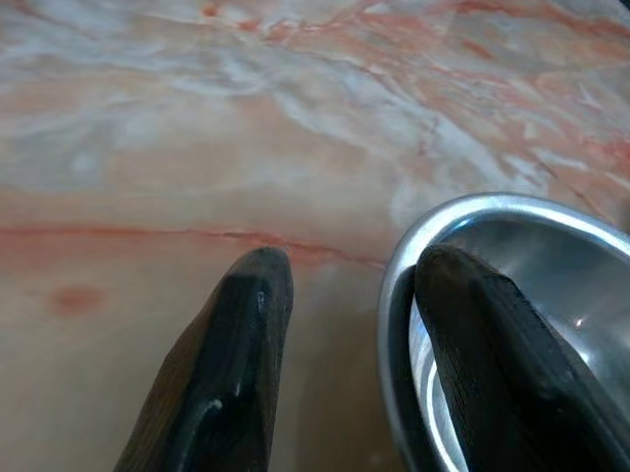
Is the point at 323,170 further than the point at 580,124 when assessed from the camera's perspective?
No

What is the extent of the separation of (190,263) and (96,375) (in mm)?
43

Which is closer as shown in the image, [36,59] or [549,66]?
[36,59]

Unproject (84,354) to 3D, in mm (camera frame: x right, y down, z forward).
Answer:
(-63, 32, 113)

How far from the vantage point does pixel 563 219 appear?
13.7 cm

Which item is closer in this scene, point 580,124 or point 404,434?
point 404,434

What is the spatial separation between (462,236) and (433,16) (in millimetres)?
252

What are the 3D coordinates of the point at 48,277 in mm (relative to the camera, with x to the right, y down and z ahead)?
(-80, 13, 125)

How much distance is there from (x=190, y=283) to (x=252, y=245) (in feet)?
0.085

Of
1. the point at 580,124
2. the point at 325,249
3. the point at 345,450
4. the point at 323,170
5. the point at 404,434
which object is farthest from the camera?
the point at 580,124

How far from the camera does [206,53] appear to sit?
214 millimetres

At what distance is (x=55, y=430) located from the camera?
0.330 feet

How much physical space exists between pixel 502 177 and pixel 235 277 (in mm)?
173

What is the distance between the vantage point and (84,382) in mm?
109

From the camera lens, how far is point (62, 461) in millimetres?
97

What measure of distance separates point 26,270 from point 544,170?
23.9 cm

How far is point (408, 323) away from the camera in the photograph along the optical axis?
0.328ft

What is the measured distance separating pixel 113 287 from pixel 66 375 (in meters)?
0.028

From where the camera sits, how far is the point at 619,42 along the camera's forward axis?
0.387 m

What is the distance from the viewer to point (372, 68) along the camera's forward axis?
247 mm

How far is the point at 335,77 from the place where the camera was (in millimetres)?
229

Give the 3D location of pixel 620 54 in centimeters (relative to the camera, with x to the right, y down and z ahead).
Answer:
(27.6, -16.4, 36.7)

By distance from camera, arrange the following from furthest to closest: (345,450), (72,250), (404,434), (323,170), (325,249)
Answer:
(323,170) → (325,249) → (72,250) → (345,450) → (404,434)
